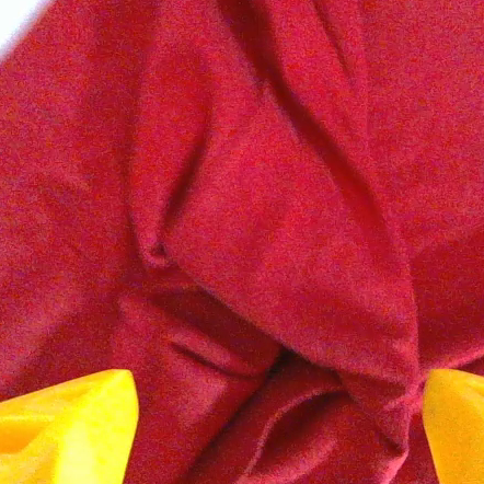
**What's the forward offset of the red cloth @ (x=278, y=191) from the fingertips along the tool axis (m)?**
0.068m

**Is the gripper pointing at the red cloth tightly enough, meaning within 0.01m?**
no

